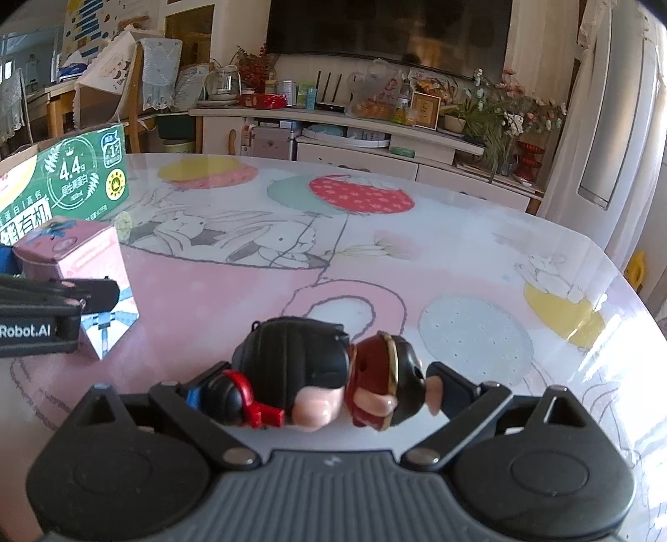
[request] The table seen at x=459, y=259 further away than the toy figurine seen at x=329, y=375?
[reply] yes
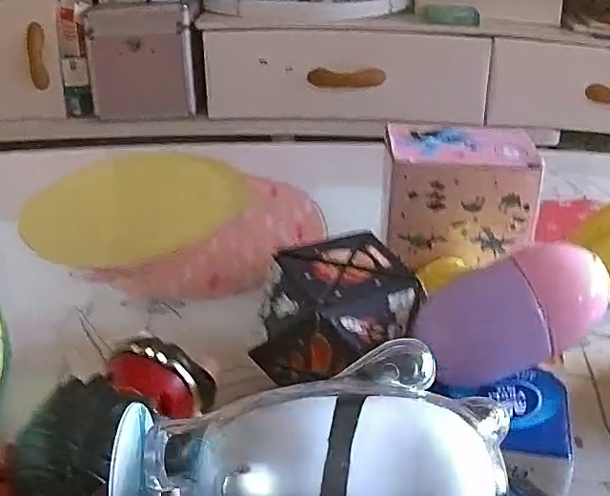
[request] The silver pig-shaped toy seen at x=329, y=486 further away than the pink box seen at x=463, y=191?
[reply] no
